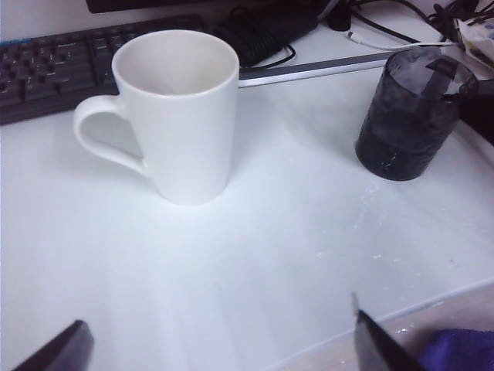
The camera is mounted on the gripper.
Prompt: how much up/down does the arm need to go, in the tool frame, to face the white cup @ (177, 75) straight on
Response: Up by 19 mm.

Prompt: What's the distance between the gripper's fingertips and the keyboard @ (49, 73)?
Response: 398 mm.

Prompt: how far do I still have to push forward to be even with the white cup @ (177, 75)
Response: 231 mm.

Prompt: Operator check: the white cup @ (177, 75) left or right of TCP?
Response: Left.

